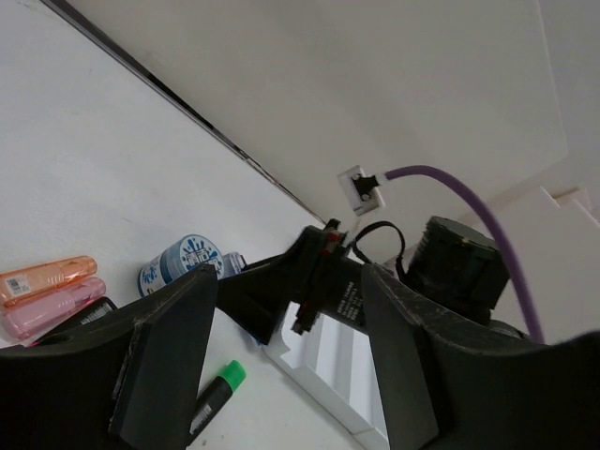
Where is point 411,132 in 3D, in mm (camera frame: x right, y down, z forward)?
(223, -200, 750)

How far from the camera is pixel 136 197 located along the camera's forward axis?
0.451 m

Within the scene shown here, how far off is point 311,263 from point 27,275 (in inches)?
9.17

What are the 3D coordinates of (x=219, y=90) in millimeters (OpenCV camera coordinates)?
(-146, -248, 648)

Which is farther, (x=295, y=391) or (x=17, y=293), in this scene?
(x=295, y=391)

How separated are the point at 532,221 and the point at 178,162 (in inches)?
31.92

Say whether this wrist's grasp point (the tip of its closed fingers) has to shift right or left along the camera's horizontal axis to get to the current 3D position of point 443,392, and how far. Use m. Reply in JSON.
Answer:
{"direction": "right", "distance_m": 0.031}

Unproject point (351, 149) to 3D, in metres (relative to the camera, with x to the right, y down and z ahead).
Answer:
(0.102, -0.169, 0.769)

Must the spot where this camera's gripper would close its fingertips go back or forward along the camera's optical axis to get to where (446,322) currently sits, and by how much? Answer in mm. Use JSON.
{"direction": "back", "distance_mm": 65}

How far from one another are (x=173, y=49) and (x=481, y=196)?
2.507 feet

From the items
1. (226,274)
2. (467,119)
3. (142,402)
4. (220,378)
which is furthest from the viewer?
(467,119)

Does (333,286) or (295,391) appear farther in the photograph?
(295,391)

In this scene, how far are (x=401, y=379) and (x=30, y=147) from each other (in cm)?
42.7

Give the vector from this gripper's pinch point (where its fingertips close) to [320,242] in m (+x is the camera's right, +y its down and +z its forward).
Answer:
(0.019, -0.007, 0.127)

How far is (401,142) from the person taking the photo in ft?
2.511

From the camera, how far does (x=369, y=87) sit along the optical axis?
0.664 metres

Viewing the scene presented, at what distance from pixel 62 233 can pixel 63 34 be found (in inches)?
12.41

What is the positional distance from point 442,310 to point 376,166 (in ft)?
2.441

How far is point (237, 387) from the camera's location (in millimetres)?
431

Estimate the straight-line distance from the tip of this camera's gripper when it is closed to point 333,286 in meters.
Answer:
0.167

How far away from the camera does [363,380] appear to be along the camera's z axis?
2.146 feet

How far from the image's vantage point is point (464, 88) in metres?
0.685

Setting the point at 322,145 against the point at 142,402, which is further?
the point at 322,145

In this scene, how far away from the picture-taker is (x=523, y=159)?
0.838 m

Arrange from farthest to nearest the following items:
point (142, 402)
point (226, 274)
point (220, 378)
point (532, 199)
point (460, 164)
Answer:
1. point (532, 199)
2. point (460, 164)
3. point (226, 274)
4. point (220, 378)
5. point (142, 402)

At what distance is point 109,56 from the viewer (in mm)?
545

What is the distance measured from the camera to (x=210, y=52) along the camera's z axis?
0.596 m
